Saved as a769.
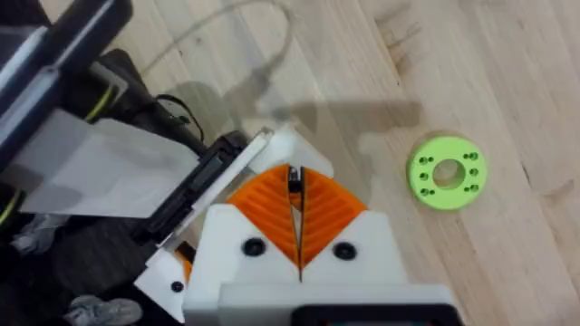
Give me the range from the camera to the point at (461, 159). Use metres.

That's 0.389 m.

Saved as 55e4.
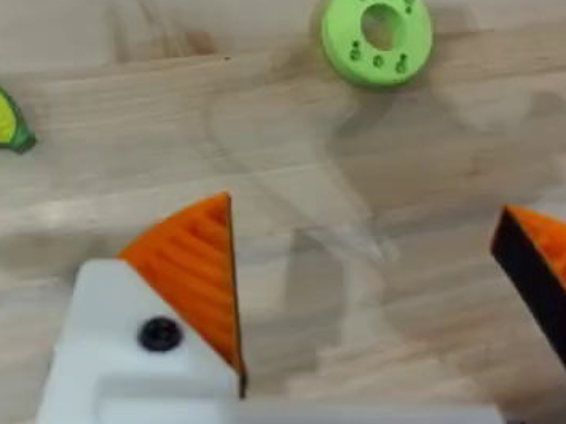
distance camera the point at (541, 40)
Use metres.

The point at (541, 40) sits about 0.526 m away.

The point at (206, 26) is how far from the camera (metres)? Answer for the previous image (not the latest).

The point at (206, 26) sits about 0.407 m away.

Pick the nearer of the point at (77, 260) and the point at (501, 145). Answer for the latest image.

The point at (77, 260) is nearer.

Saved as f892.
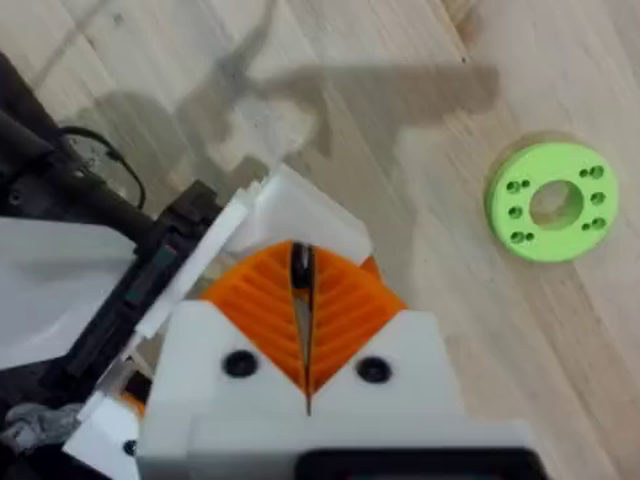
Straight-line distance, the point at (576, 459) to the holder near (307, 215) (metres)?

Looks like 0.391 m.

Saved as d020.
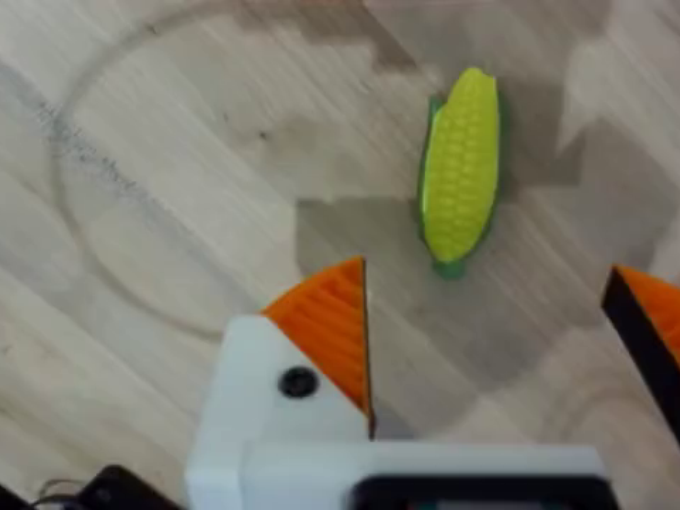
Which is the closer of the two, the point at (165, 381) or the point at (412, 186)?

Looks like the point at (412, 186).

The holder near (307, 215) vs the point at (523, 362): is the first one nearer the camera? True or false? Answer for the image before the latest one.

true

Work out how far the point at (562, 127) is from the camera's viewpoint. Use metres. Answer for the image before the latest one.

That's 0.363 m.

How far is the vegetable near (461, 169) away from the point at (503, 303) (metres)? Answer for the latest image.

Approximately 0.087 m.

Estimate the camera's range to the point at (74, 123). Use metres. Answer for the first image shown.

0.148 m from the camera.

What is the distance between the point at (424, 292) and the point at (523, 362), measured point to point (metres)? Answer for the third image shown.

About 0.105 m.

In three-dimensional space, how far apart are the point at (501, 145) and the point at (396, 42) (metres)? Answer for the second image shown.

Straight line: 0.126 m.

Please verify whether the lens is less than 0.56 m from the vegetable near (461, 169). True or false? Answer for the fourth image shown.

true

